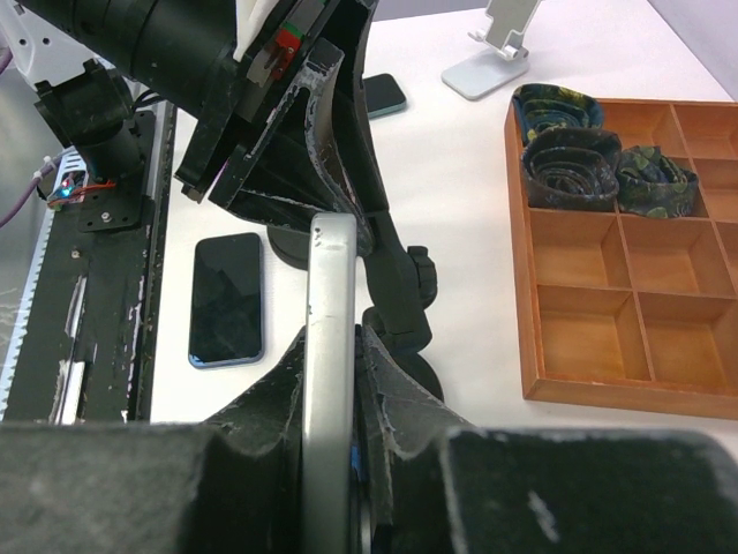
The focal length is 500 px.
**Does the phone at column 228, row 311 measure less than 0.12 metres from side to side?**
Yes.

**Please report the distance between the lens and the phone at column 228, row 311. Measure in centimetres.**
48.7 centimetres.

